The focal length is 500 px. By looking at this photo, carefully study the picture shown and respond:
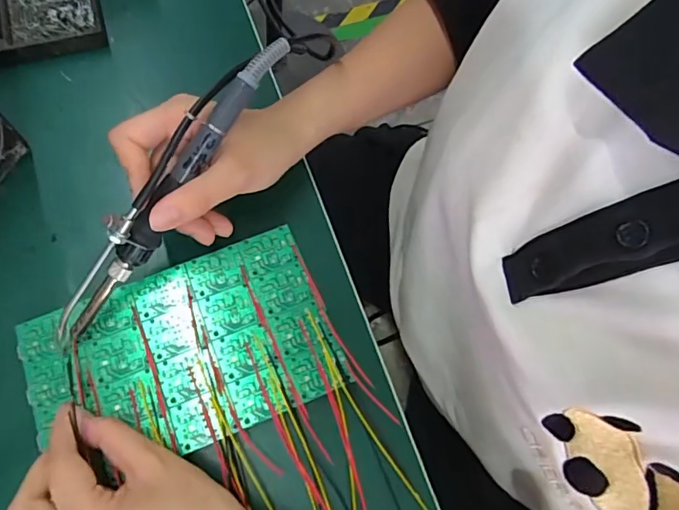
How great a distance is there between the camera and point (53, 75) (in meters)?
0.337

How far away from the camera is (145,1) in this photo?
38.0cm

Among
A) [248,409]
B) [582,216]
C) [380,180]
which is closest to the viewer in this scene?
[582,216]

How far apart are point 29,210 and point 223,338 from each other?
0.158m

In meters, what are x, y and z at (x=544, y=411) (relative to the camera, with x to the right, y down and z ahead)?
(0.085, 0.065, 0.242)

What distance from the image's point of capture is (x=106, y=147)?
333 mm

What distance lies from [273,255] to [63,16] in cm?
25.0

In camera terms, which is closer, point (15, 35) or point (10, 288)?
point (10, 288)

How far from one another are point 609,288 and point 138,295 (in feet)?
0.791

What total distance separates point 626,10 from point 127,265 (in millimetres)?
254

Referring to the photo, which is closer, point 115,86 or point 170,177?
point 170,177

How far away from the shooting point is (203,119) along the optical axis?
25.7 cm

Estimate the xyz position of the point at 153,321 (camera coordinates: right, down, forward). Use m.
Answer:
(-0.112, 0.039, 0.295)

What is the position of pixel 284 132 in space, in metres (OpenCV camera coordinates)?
(-0.035, -0.076, 0.304)

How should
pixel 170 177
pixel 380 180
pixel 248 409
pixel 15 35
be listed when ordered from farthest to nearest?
pixel 380 180, pixel 15 35, pixel 248 409, pixel 170 177

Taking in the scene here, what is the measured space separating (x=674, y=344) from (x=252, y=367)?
197 mm

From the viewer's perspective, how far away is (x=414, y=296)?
38.6 centimetres

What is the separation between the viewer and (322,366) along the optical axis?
1.002ft

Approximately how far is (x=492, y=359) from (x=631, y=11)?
0.535 ft

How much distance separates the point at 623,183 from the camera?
8.27 inches

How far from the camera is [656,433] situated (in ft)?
0.691

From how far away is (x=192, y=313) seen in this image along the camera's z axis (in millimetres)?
300

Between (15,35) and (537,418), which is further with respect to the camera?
(15,35)
